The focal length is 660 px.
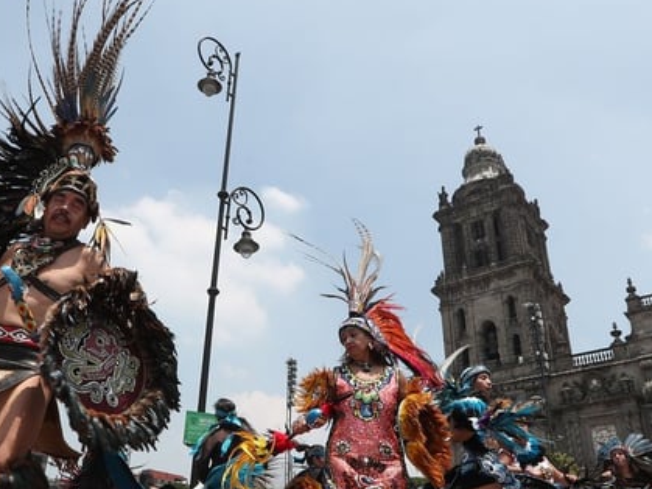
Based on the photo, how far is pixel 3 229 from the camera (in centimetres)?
424

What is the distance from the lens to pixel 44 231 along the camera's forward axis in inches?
158

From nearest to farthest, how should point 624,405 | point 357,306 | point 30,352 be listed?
point 30,352, point 357,306, point 624,405

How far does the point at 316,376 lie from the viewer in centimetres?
497

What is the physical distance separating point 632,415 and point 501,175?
20.5 meters

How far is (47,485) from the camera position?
130 inches

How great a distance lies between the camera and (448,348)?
1889 inches

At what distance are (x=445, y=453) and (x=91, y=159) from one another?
3172mm

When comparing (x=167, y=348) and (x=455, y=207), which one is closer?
(x=167, y=348)

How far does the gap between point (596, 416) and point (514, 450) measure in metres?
40.2

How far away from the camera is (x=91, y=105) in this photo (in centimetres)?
452

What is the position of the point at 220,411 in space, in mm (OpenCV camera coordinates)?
(-1263, 2012, 7883)

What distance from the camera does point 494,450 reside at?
5796 mm

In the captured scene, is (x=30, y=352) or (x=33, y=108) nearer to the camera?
(x=30, y=352)

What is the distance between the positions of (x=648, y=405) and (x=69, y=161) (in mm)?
42827

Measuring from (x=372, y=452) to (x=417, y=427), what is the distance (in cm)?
38

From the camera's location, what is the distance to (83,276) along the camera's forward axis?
377 centimetres

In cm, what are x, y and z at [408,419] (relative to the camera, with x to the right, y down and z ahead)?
(59, 125, 466)

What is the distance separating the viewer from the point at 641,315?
44.8 metres

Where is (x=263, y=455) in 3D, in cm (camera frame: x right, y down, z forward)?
(-45, 155, 480)

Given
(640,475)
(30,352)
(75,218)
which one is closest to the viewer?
(30,352)

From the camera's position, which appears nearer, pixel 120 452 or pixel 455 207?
pixel 120 452

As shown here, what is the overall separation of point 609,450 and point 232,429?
14.0 ft
